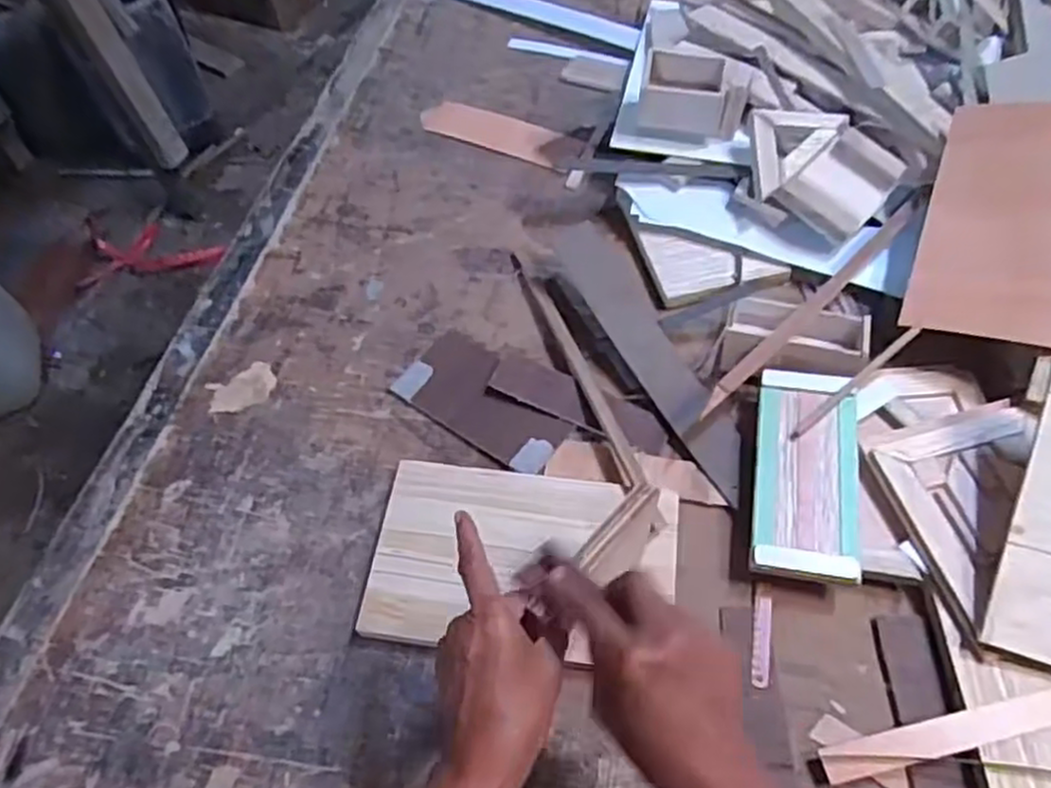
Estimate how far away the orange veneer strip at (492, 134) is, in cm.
87.9
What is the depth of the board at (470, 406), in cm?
67.4
